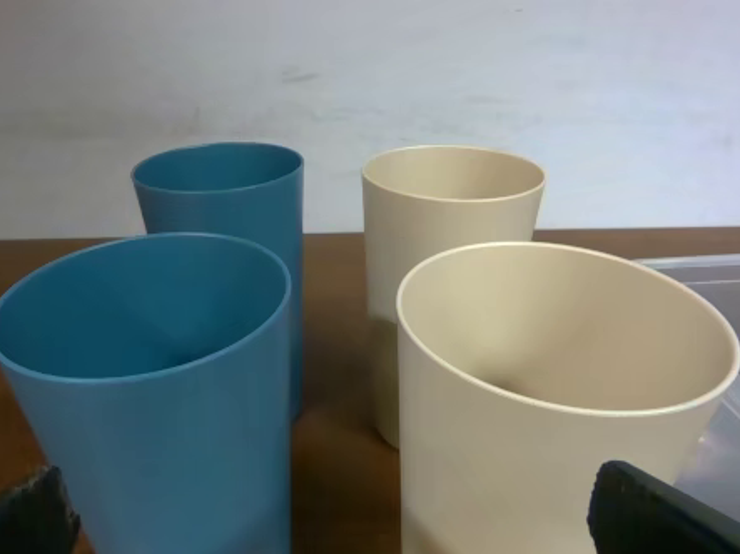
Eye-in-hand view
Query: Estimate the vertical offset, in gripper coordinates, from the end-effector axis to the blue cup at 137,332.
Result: down by 30 mm
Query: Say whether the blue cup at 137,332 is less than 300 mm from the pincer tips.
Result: yes
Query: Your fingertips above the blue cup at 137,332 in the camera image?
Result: no
